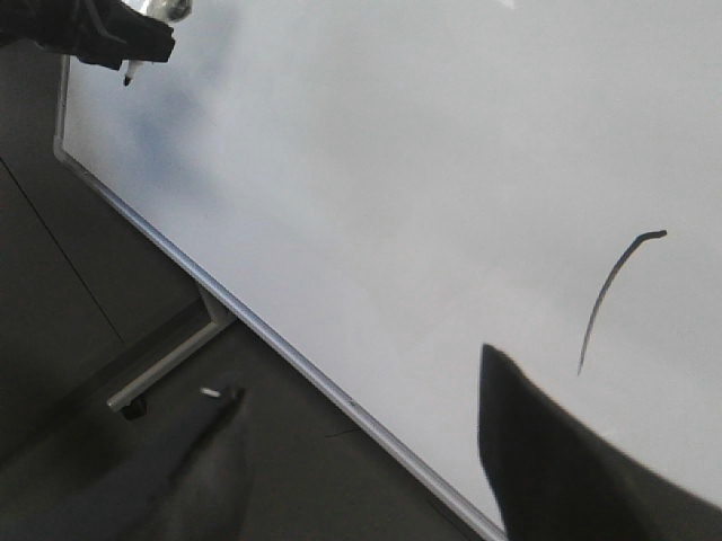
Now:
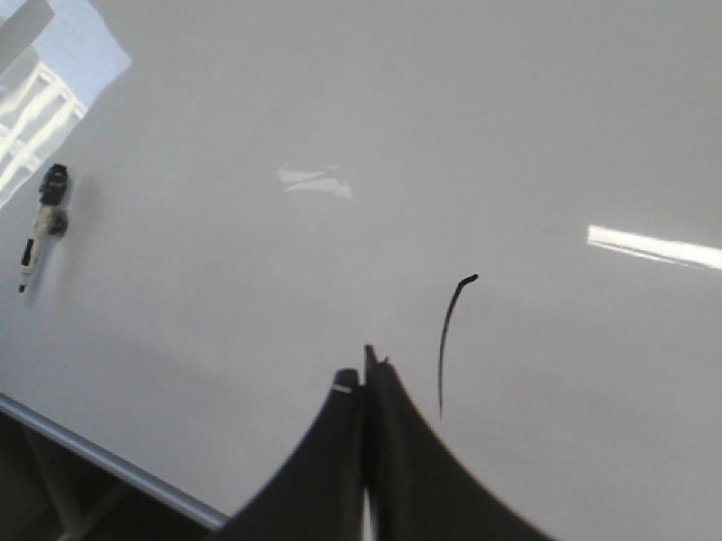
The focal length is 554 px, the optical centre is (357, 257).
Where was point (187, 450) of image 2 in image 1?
[313, 321]
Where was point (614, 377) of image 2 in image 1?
out of view
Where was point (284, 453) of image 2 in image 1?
[404, 352]
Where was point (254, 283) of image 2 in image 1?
[394, 175]
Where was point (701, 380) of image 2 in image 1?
out of view
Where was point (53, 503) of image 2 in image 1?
[202, 297]
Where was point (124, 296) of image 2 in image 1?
[262, 160]
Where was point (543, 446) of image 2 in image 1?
[696, 433]
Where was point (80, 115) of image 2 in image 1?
out of view
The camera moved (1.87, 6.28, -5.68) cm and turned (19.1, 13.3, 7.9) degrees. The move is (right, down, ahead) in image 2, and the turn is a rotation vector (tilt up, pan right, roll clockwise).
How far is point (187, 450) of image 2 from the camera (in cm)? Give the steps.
Same point in image 1: (313, 321)
Lens distortion: small
With the camera's turn undone = (313, 321) rotated by (-19.1, -13.3, -7.9) degrees = (191, 549)
Parallax in y = 549 - 450 = 99 px
Pixels from centre = 549 - 257 = 292 px
Depth = (focal length * move down - pixels from centre * move ahead) / parallax = (554 * 6.28 - 292 * (-5.68)) / 99 = (3479.12 - (-1658.56)) / 99 = 5137.68 / 99 = 51.9 cm
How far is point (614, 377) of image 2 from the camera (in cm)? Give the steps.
Same point in image 1: out of view, so can't triangulate
Depth ≈ 36.4 cm
